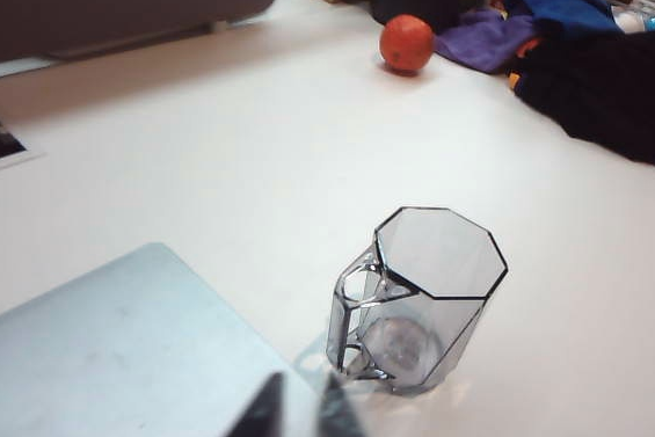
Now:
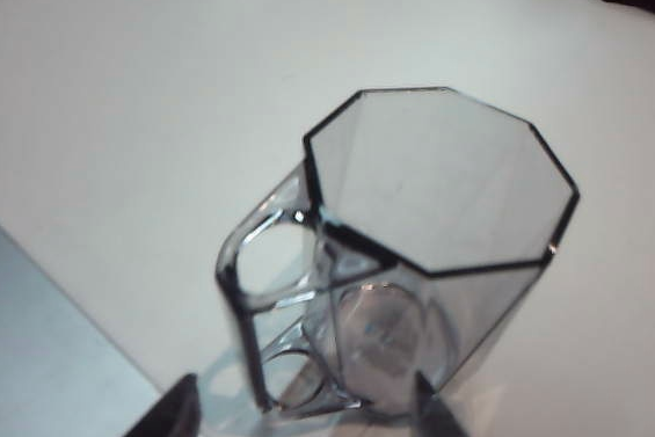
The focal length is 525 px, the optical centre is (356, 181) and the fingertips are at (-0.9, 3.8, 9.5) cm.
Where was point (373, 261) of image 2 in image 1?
[408, 290]
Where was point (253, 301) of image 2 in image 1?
[352, 303]
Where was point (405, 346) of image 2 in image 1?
[412, 353]
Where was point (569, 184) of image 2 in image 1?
[504, 265]
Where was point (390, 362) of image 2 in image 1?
[404, 361]
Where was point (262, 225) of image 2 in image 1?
[356, 270]
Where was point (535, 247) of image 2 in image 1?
[483, 292]
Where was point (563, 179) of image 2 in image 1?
[502, 262]
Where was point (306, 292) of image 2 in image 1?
[374, 302]
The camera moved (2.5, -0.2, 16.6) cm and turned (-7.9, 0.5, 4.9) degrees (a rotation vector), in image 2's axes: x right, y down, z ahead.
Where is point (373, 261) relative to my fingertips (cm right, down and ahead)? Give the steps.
Match in image 1: (408, 290)
Lens distortion: small
Corrected for the turn = (408, 290) rotated by (7.9, -0.5, -4.9) degrees = (408, 212)
Shift in y = 212 - 261 = -49 px
Pixels from centre = 212 - 181 = 31 px
Depth = (focal length × move down - pixels from centre × move ahead) / shift = (525 × (-0.2) - 31 × 16.6) / (-49) = (-105 - 514.6) / (-49) = -619.6 / (-49) = 12.6 cm
Right of the camera = (x - centre x) × depth / focal length = (373 - 356) × 12.6 / 525 = 0.4 cm
Down from the camera = (y - centre y) × depth / focal length = (261 - 181) × 12.6 / 525 = 1.9 cm
From the fingertips = (right, down, depth) - fingertips = (0.4, 1.9, 12.6) - (-0.9, 3.8, 9.5) = (1.3, -1.9, 3.1) cm
Would the fingertips close on that exact spot? no
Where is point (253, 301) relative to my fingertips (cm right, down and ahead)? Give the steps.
Match in image 1: (352, 303)
Lens distortion: small
Corrected for the turn = (352, 303) rotated by (7.9, -0.5, -4.9) degrees = (355, 229)
Shift in x = 355 - 253 = 102 px
Pixels from centre = 355 - 356 = -1 px
Depth = (focal length × move right - pixels from centre × move ahead) / shift = (525 × 2.5 - (-1) × 16.6) / 102 = (1312.5 - (-16.6)) / 102 = 1329.1 / 102 = 13.0 cm
Right of the camera = (x - centre x) × depth / focal length = (253 - 356) × 13.0 / 525 = -2.6 cm
Down from the camera = (y - centre y) × depth / focal length = (301 - 181) × 13.0 / 525 = 3.0 cm
From the fingertips = (right, down, depth) - fingertips = (-2.6, 3.0, 13.0) - (-0.9, 3.8, 9.5) = (-1.7, -0.8, 3.5) cm
Would the fingertips close on that exact spot? no
